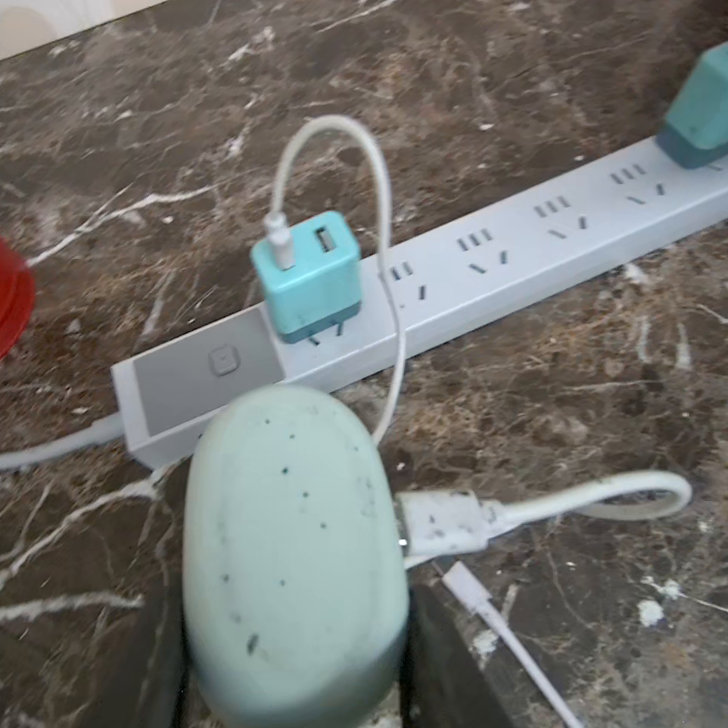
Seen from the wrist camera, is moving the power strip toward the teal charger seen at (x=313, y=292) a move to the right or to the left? Left
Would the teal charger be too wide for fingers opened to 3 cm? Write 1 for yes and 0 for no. 1
